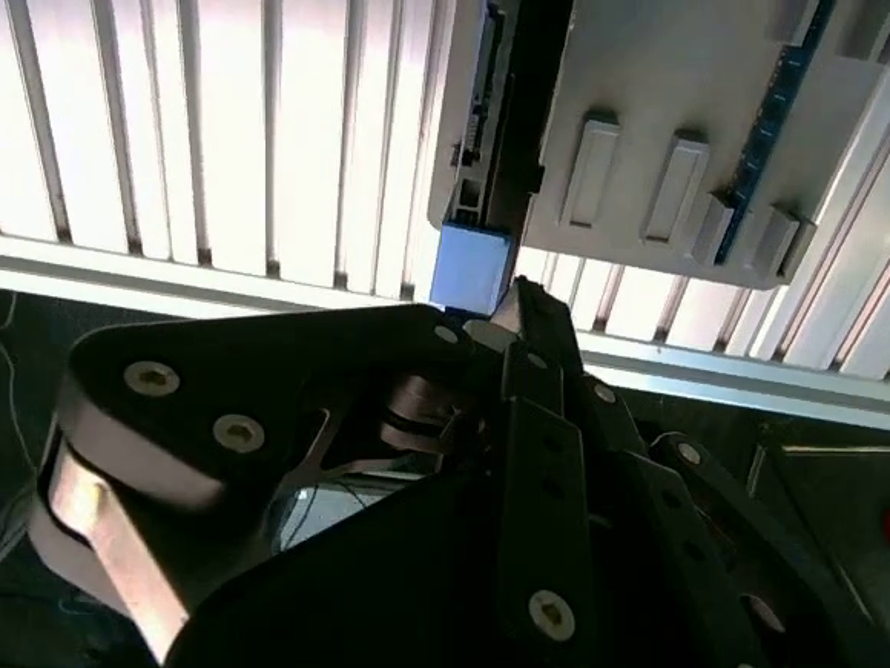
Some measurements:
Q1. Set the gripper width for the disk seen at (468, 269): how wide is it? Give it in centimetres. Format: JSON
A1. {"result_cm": 2.1}

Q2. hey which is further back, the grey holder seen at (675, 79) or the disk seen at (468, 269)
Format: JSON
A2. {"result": "grey holder"}

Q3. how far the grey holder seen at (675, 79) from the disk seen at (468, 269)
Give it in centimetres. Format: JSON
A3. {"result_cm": 17.8}

